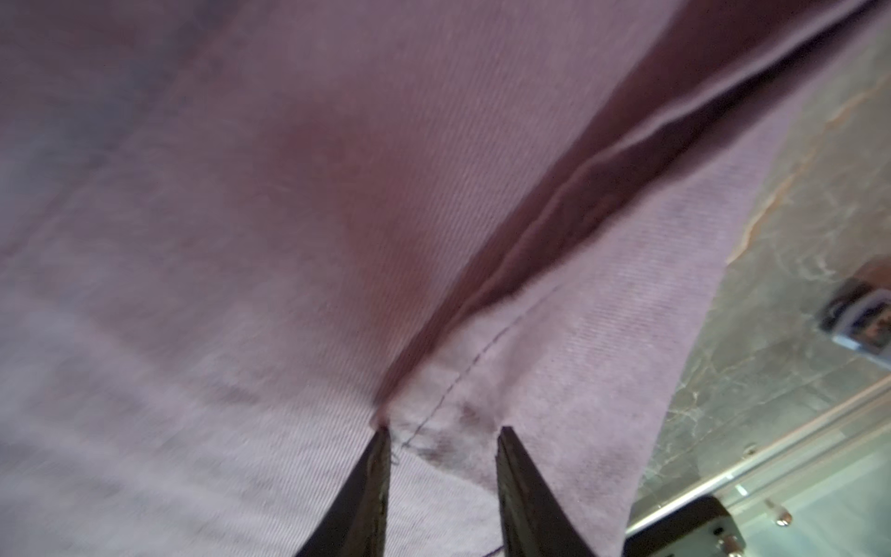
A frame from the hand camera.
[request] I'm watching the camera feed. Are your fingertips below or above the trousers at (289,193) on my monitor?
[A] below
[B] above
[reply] [A]
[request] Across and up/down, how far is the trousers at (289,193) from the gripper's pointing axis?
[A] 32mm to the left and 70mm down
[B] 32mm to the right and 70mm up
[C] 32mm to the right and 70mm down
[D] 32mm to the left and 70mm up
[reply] [D]
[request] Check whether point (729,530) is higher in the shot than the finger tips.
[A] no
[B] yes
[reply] [A]
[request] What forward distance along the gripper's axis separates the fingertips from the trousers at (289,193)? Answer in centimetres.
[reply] 0.8cm
